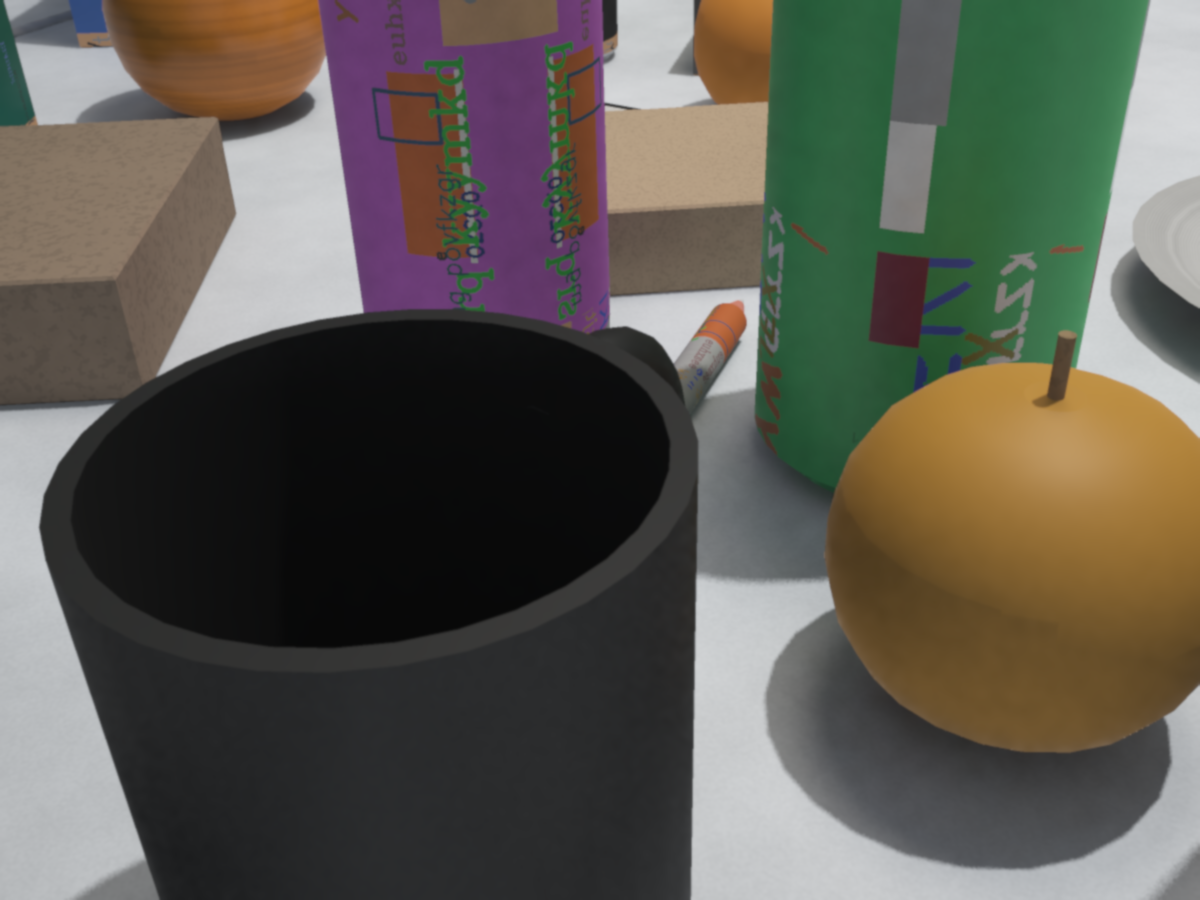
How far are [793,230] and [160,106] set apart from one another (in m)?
0.356

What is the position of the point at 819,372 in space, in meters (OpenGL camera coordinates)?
(0.043, 0.015, -0.246)

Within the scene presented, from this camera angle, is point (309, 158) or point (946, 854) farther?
point (309, 158)

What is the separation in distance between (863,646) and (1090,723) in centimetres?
3.4

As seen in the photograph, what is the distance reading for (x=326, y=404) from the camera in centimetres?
16.5

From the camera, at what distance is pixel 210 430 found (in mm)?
156

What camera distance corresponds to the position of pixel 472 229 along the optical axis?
0.863 ft

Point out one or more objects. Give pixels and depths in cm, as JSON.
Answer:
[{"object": "mug", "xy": [384, 543], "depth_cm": 17.9}]

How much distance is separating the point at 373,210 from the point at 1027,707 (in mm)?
167

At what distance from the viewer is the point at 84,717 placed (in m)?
0.215

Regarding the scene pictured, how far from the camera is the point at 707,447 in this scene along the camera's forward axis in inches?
11.08

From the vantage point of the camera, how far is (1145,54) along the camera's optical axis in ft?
1.732

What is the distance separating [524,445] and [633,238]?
18.1cm

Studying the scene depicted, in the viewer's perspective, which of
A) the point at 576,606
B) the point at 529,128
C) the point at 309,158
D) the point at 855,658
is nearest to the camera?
the point at 576,606

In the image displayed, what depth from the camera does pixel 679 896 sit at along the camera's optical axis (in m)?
0.155

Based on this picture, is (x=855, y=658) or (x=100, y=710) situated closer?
(x=100, y=710)

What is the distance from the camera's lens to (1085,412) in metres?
0.180

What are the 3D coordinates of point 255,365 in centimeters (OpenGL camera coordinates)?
(-4.3, 1.1, -15.7)
